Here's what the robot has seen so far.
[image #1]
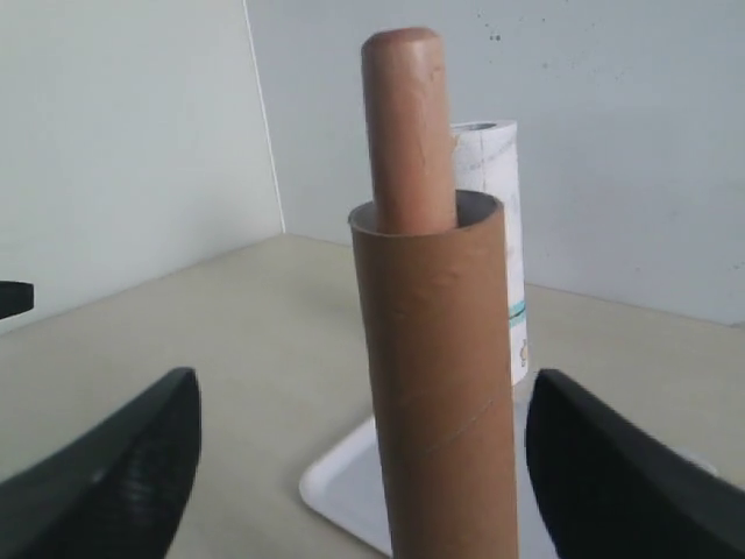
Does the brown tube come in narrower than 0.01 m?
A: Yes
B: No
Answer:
B
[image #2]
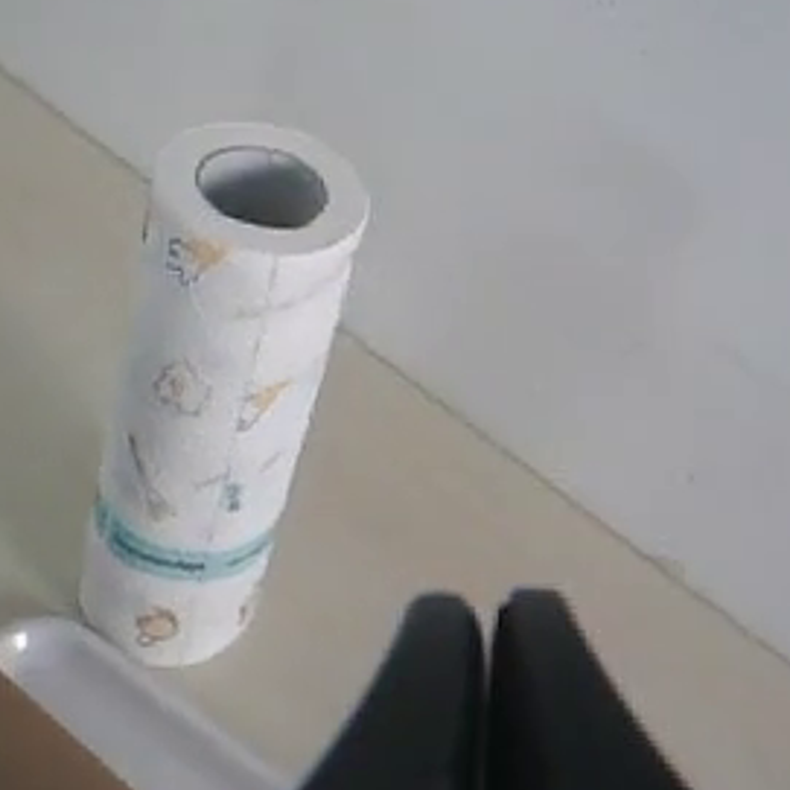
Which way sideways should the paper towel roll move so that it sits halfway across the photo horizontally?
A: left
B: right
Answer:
B
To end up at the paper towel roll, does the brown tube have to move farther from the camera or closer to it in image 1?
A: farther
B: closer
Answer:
A
